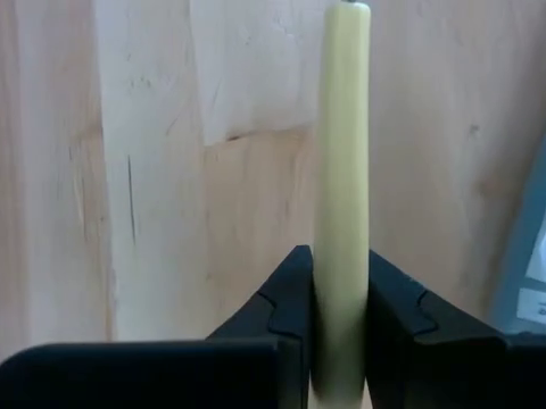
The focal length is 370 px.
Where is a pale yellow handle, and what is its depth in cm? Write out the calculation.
Pixel: (341, 217)
Endpoints: (318, 205), (368, 205)
Size in the image = 368 - 318 = 50 px
Actual size ≈ 1.0 cm
Distance from the camera = focal length * actual size / size in the image = 370 * 1.0 / 50 = 7.4 cm
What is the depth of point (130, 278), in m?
0.147
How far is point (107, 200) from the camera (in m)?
0.153
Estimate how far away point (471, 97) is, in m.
0.122
